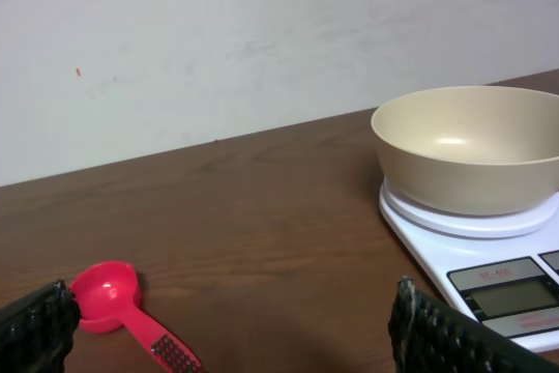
How far is the bowl at column 469, row 140 from where the fingertips are?
[A] 29.9 in [B] 14.7 in [C] 60.9 in [D] 7.2 in
B
Would lining up on the scale at column 490, row 258 mean heading right?
[A] Yes [B] No
A
Robot self-check: advance 7 in in gripper direction; still short of the scale at column 490, row 258?
[A] Yes [B] No
B
The red scoop at column 106, row 289, left of the hand or right of it?
[A] left [B] right
A
